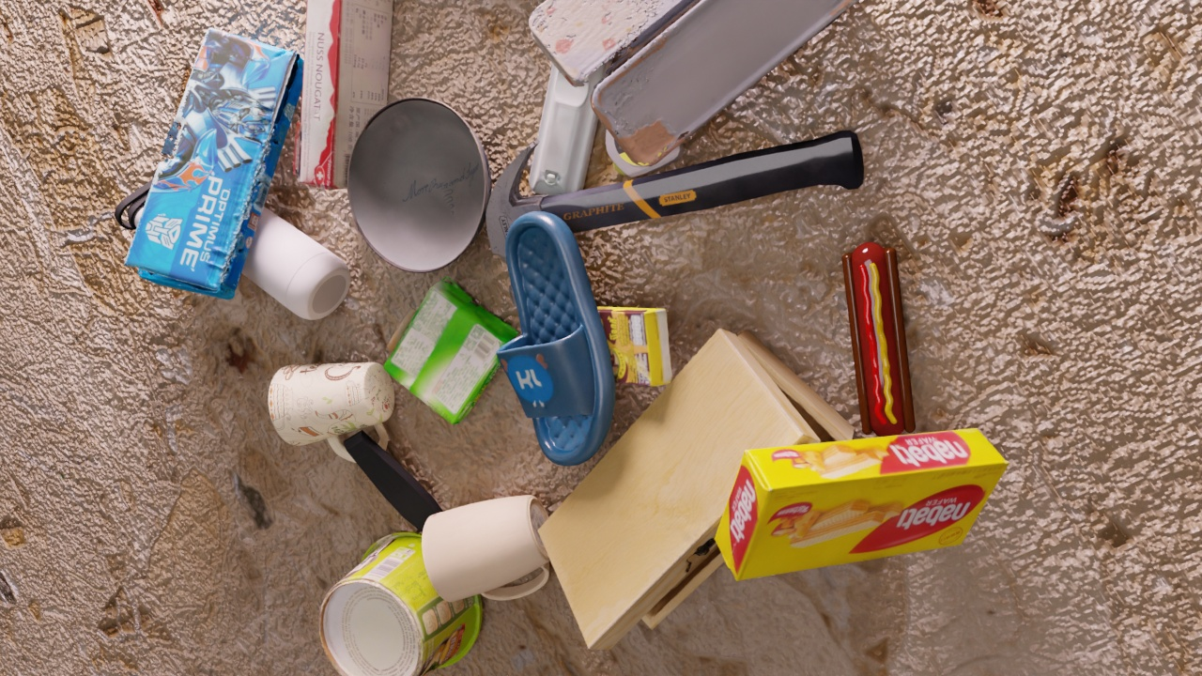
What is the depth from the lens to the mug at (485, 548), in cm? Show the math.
Edges: (421, 550), (546, 550)
True size across the view ~ 11.7 cm
Apparent size = 546 - 421 = 125 px
Focal length ~ 860 px
Depth = focal length * true size / apparent size = 860 * 11.7 / 125 = 80.5 cm
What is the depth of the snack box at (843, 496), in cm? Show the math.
Edges: (720, 518), (998, 483)
True size across the view ~ 20.2 cm
Apparent size = sqrt((998 - 720)**2 + (518 - 483)**2) = 280 px
Depth = focal length * true size / apparent size = 860 * 20.2 / 280 = 62.0 cm
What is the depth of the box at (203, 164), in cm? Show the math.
Edges: (254, 40), (174, 287)
True size across the view ~ 24.1 cm
Apparent size = sqrt((254 - 174)**2 + (287 - 40)**2) = 260 px
Depth = focal length * true size / apparent size = 860 * 24.1 / 260 = 79.7 cm
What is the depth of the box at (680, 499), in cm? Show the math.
Edges: (569, 604), (802, 379)
True size across the view ~ 26.7 cm
Apparent size = sqrt((802 - 569)**2 + (604 - 379)**2) = 324 px
Depth = focal length * true size / apparent size = 860 * 26.7 / 324 = 70.9 cm
